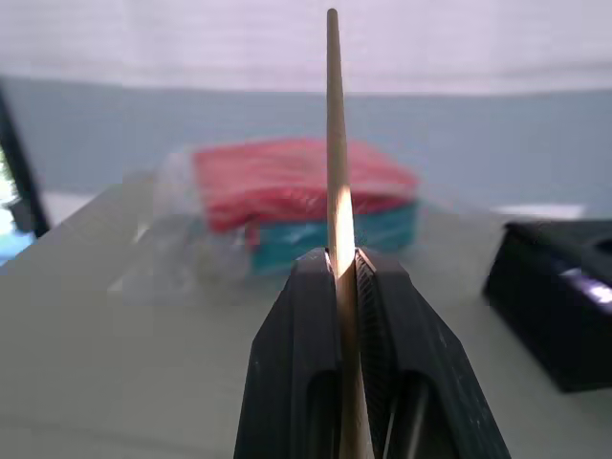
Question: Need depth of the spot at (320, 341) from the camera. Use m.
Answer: 0.062m

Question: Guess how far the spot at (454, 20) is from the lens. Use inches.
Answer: 21.8in

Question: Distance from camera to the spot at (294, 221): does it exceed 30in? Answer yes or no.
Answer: No

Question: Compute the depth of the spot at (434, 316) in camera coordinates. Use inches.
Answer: 2.7in

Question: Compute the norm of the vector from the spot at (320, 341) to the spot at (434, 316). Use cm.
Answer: 2.3cm

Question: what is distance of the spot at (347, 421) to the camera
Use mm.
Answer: 73mm

